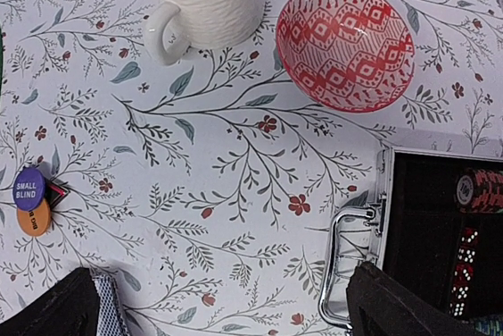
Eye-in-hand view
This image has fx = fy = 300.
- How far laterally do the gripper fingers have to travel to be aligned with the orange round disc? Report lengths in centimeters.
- left: 19.1 cm
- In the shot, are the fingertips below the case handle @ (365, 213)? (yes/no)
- yes
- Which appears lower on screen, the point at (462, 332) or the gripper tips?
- the point at (462, 332)
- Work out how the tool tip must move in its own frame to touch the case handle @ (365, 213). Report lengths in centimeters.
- right: 11.4 cm, down: 6.4 cm, forward: 10.5 cm
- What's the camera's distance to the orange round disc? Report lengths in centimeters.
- 26.3 cm
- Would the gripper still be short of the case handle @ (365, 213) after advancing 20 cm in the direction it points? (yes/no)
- no
